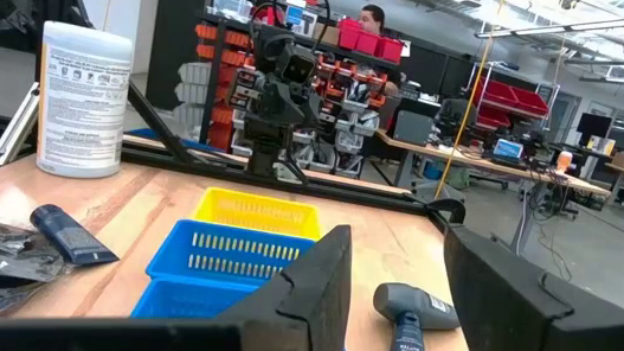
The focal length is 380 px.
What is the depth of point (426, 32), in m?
5.124
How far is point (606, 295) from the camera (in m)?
2.825
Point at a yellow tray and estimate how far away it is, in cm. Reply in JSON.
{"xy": [230, 208], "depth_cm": 52.8}
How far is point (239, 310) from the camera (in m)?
0.060
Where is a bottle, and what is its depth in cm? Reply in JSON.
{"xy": [85, 70], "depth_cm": 52.8}
